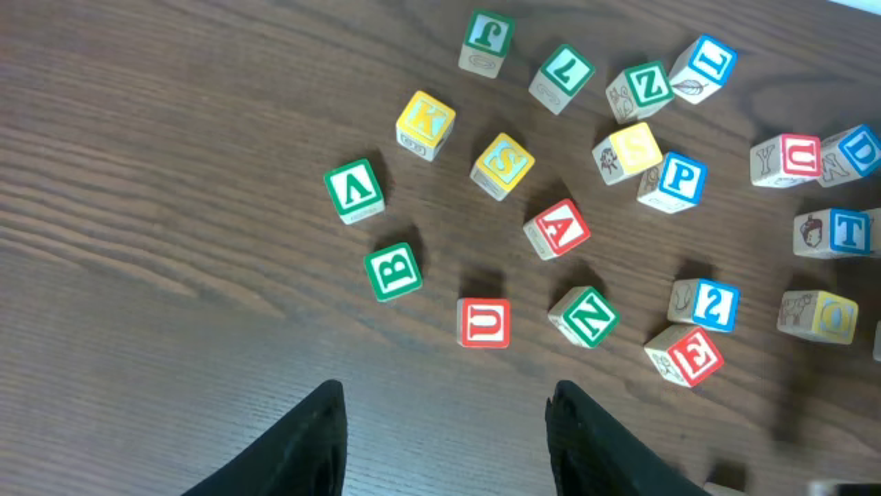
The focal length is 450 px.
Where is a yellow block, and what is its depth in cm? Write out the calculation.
Location: (505, 160)
Opposite edges: (489, 148), (522, 177)
Span in the image = sqrt((522 - 489)^2 + (177 - 148)^2) = 44 px
Real span ≈ 2.9 cm
Depth = focal length * real span / span in the image = 450 * 2.9 / 44 = 29.7 cm
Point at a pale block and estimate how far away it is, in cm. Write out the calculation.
Location: (785, 157)
Opposite edges: (786, 134), (786, 186)
Span in the image = 186 - 134 = 52 px
Real span ≈ 3.8 cm
Depth = focal length * real span / span in the image = 450 * 3.8 / 52 = 32.9 cm
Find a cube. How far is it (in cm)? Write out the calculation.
Location: (427, 119)
Opposite edges: (410, 149), (439, 102)
Span in the image = sqrt((439 - 410)^2 + (149 - 102)^2) = 55 px
Real span ≈ 3.6 cm
Depth = focal length * real span / span in the image = 450 * 3.6 / 55 = 29.5 cm
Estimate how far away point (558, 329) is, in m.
0.315
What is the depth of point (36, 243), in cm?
29.3
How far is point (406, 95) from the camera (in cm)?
32.7
